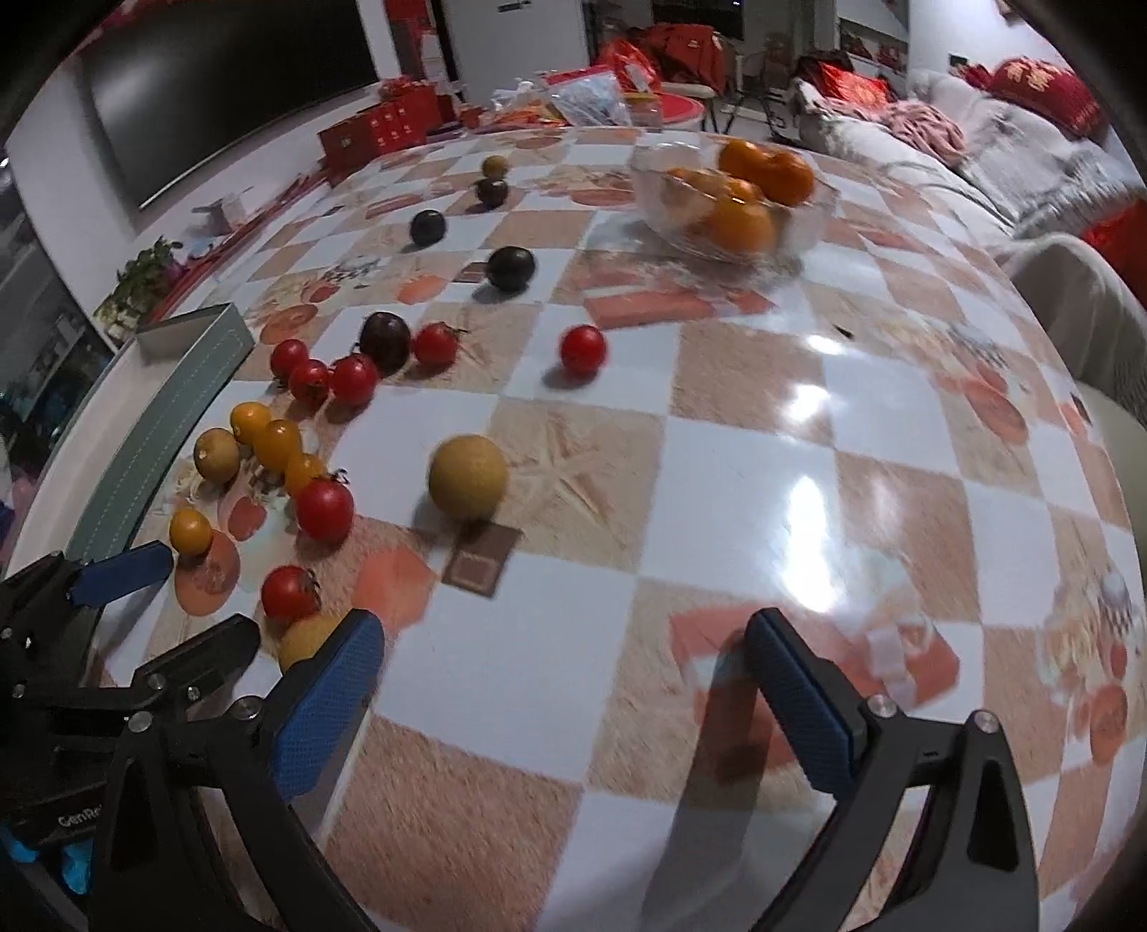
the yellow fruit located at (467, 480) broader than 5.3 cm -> No
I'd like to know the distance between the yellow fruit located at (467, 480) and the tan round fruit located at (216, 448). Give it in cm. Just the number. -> 13.1
